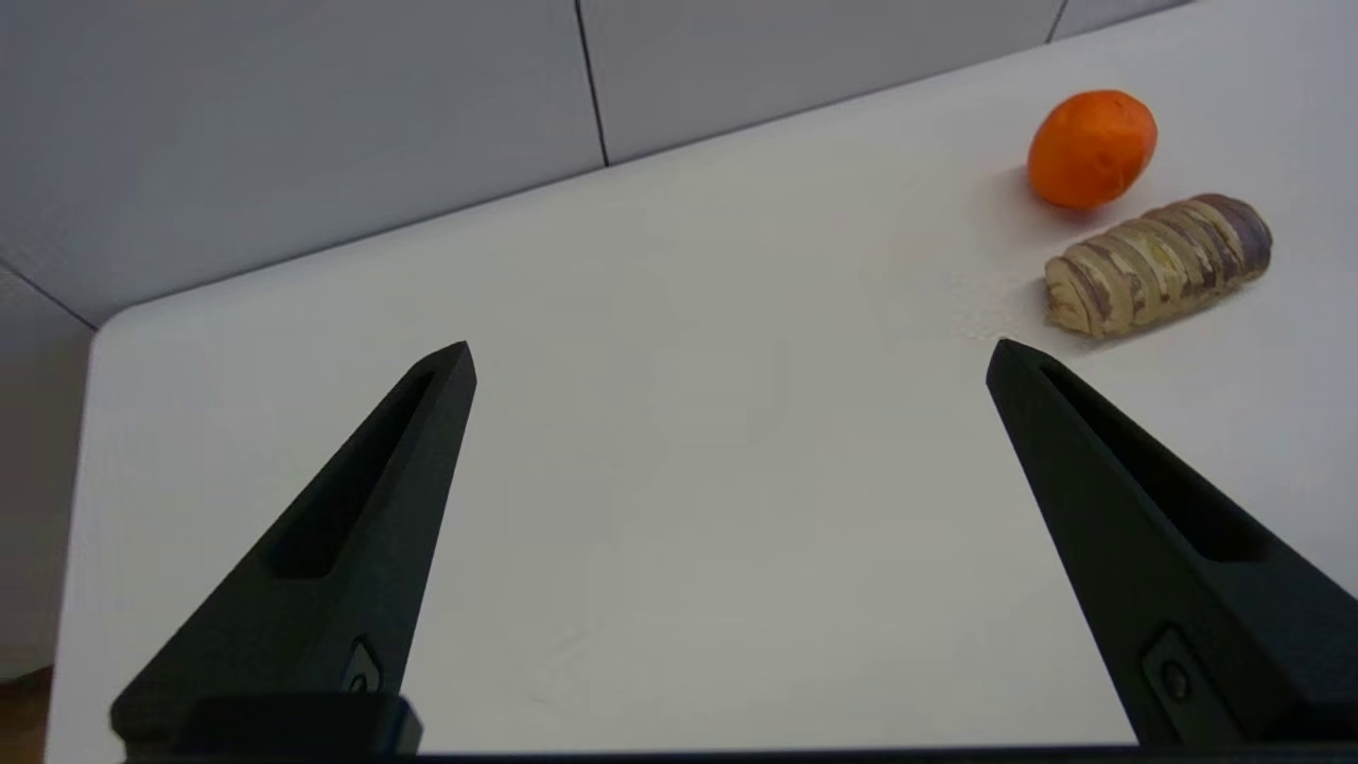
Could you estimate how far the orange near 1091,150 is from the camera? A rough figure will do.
That's 45 cm.
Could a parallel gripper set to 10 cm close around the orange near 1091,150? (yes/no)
Yes.
